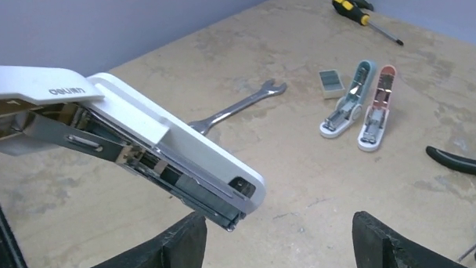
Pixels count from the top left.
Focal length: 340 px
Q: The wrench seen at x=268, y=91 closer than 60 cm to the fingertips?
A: yep
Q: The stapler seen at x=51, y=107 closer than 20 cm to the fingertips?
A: yep
